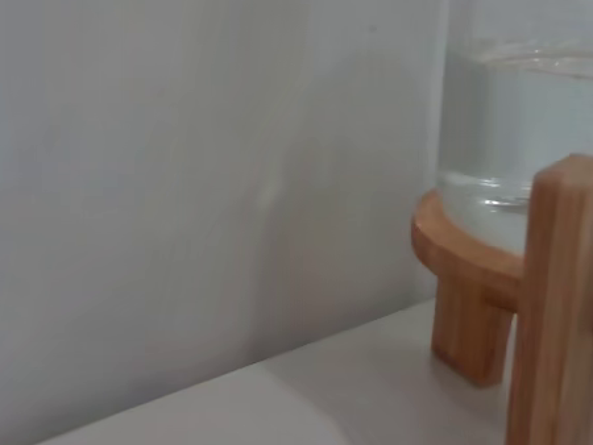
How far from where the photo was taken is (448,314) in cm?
38.7

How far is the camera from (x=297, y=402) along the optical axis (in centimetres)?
36.0

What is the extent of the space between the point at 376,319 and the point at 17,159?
0.745ft

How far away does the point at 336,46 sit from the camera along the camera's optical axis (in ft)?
1.26

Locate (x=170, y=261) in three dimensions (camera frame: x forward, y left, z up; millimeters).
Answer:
(358, 56, -17)

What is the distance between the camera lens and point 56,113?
30.7 cm

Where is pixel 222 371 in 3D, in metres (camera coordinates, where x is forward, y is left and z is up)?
(0.394, 0.037, -0.074)

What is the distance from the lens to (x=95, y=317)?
343mm

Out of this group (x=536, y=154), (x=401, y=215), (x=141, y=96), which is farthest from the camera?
(x=401, y=215)

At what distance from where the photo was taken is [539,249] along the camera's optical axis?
0.687ft

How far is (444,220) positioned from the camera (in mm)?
286

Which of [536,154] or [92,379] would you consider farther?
[92,379]

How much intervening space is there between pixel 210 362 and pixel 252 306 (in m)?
0.03

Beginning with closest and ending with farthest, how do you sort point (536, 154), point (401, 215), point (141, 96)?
point (536, 154) < point (141, 96) < point (401, 215)

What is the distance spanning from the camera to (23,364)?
0.33 m

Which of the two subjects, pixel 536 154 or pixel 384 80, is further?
pixel 384 80

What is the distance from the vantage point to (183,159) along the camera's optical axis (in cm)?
34.8

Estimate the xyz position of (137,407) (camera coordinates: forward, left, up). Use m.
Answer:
(0.353, 0.069, -0.081)

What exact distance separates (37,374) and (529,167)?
0.21 metres

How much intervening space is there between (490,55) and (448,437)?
0.541 ft

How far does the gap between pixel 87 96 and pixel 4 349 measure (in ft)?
0.35

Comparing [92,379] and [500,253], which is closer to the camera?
[500,253]

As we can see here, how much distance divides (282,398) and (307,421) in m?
0.02
